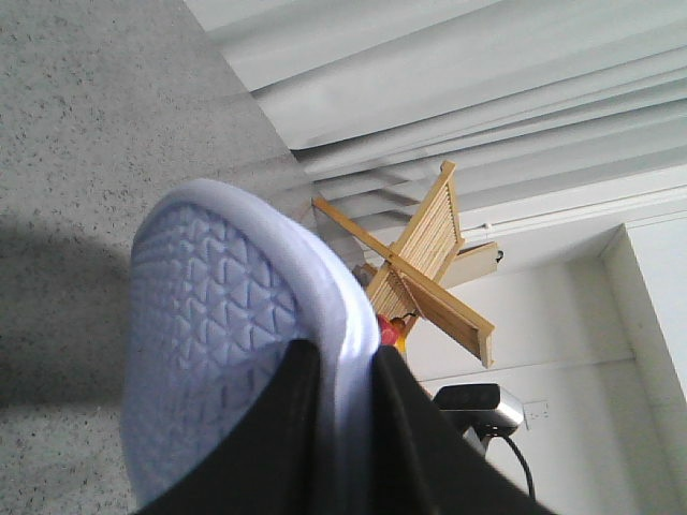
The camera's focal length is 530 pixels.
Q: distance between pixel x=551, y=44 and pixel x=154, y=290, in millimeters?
762 millimeters.

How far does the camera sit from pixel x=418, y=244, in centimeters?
100.7 centimeters.

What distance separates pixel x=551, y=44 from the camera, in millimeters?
754 millimeters.

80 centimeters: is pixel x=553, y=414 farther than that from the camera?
Yes.

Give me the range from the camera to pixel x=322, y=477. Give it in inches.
3.6 inches.

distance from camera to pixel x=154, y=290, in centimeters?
13.5 centimeters.

